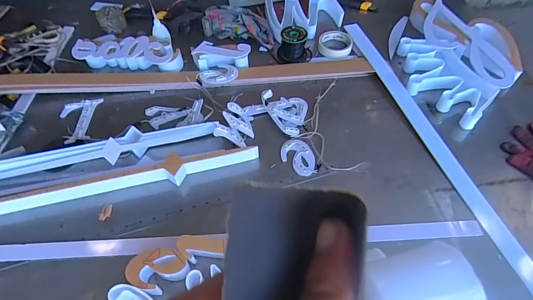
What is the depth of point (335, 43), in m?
0.915
